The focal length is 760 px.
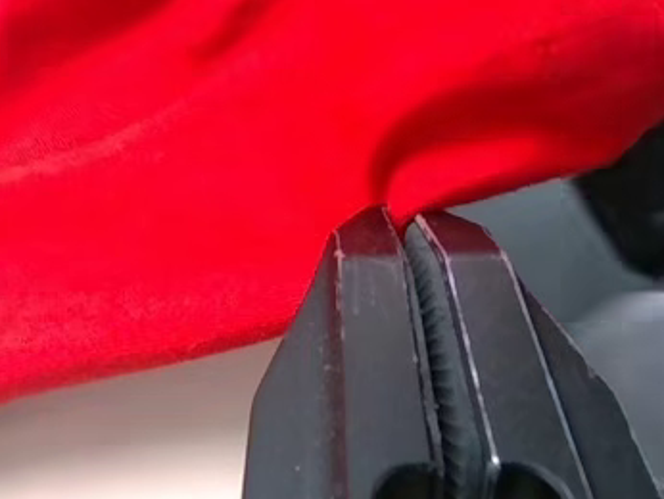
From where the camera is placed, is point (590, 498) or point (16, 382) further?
point (16, 382)

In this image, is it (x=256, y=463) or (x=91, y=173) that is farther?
(x=91, y=173)

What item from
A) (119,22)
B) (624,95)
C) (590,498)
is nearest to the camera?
(590,498)

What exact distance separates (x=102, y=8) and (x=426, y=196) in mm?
79

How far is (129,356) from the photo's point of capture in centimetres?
10.6

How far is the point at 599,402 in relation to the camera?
66 millimetres

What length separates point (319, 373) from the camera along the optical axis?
6.6 cm

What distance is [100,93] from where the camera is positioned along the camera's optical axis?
12.6 centimetres

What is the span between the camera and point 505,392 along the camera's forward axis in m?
0.07

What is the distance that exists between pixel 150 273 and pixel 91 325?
0.01 meters

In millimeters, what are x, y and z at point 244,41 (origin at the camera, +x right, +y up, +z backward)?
(-14, 34, -122)

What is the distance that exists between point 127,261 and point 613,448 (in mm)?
72

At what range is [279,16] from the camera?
119mm

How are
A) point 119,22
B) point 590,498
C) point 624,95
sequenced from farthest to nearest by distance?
point 119,22 > point 624,95 > point 590,498

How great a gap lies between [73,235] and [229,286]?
2.9cm

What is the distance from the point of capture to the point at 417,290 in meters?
0.08

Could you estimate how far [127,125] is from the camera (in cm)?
12.0

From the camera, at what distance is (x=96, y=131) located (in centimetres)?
12.2

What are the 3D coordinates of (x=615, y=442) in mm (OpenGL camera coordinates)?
(23, -16, -64)

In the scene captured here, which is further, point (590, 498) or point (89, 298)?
point (89, 298)

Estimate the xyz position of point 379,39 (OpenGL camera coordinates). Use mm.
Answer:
(6, 29, -102)
